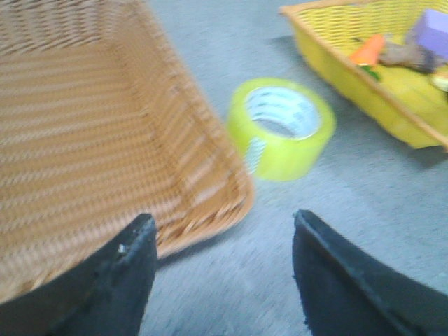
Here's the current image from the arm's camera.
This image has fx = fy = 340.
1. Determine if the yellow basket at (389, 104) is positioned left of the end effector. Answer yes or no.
no
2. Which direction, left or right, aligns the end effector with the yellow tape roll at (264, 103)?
right
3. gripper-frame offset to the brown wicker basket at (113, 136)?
left 102 millimeters, down 28 millimeters, forward 217 millimeters
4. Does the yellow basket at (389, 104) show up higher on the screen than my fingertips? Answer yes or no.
yes
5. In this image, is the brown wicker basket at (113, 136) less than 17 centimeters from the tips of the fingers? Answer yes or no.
no
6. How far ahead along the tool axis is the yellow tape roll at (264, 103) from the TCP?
295 millimeters
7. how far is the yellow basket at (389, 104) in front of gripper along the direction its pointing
271 millimeters
